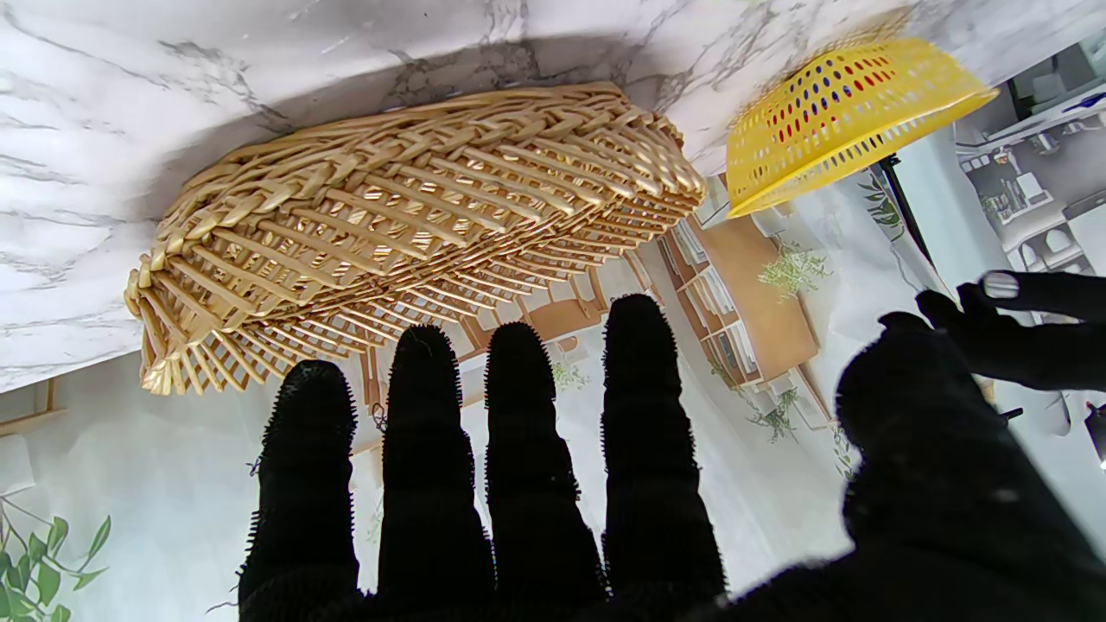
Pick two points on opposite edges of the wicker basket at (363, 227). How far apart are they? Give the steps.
True span ≈ 26.6 cm
Opposite edges: (127, 304), (679, 133)
Apparent span = sqrt((679 - 127)^2 + (304 - 133)^2) = 578 px
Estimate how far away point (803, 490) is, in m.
0.90
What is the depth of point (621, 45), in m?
0.22
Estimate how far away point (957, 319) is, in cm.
32.7
